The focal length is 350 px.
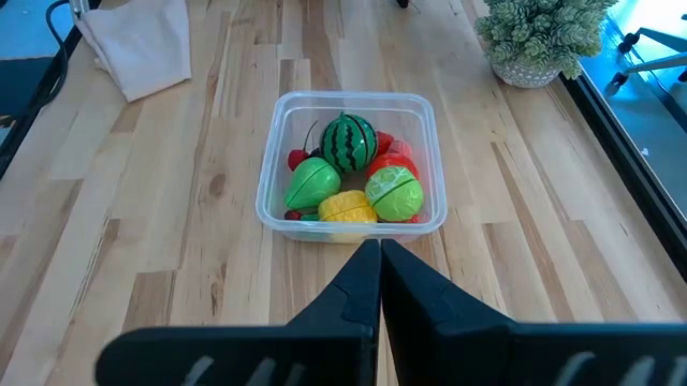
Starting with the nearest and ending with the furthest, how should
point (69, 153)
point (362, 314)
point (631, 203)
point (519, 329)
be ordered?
point (519, 329)
point (362, 314)
point (631, 203)
point (69, 153)

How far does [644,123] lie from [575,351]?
221.0 cm

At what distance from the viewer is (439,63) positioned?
0.52m

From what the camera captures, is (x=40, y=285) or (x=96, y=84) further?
(x=96, y=84)

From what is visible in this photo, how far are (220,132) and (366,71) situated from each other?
224 mm

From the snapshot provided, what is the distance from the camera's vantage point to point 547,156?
42.4 centimetres

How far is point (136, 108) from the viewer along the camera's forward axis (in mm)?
463

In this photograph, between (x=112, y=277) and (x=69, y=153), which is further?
(x=69, y=153)

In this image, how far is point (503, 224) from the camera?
1.220 feet

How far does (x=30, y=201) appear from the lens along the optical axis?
38.4 centimetres

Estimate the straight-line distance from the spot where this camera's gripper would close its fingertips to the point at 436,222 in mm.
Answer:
210

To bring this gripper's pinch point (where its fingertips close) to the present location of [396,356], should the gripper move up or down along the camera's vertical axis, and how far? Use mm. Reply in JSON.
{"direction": "down", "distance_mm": 21}

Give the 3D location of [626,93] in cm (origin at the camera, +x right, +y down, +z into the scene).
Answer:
(145.3, -52.5, 179.9)

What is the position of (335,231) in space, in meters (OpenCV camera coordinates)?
(-0.011, 0.032, 0.307)

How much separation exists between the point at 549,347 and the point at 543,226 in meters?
0.39

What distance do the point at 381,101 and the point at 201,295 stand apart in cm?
27.3

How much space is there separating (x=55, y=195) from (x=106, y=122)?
0.11 meters

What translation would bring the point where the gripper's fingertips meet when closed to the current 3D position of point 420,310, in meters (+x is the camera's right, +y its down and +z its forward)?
(0.003, 0.003, -0.044)

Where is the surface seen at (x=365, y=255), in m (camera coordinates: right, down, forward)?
(0.005, 0.016, 0.091)

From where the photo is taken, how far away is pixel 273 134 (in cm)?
35.7

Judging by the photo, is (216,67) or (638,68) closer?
(216,67)

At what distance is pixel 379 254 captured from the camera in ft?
0.30

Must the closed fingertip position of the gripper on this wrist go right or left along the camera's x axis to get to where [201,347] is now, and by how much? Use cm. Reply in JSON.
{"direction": "left", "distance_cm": 2.6}

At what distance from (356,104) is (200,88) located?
0.789 ft

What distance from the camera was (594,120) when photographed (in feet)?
1.47

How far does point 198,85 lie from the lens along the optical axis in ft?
1.60

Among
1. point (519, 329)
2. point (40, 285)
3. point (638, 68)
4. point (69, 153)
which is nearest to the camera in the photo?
point (519, 329)
